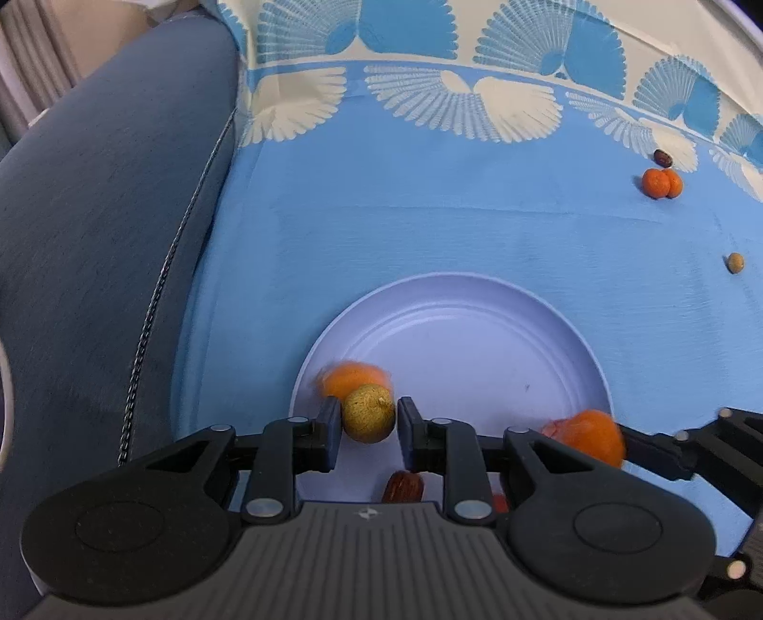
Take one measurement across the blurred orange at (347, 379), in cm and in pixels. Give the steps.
True size ≈ 4.2 cm
Edges: (316, 385), (387, 373)
Size in pixels = √((387 − 316)² + (385 − 373)²) = 72 px
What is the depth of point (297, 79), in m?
0.38
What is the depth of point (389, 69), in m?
0.39
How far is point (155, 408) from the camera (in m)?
0.20
